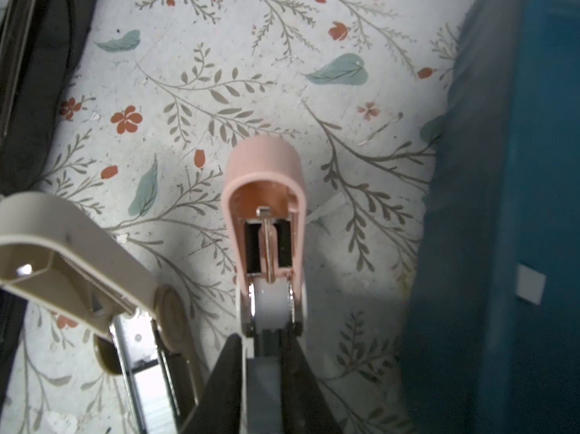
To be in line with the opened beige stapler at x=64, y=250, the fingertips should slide 0.05 metres left.
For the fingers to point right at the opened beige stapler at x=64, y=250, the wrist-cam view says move up.
